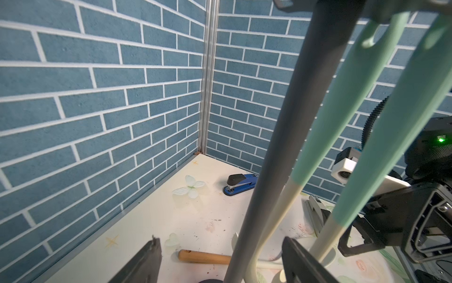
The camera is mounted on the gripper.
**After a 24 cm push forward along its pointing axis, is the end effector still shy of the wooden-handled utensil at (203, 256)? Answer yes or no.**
no

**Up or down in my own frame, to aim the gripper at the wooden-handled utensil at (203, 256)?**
down

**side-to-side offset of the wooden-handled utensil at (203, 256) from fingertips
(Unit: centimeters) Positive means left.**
3.9

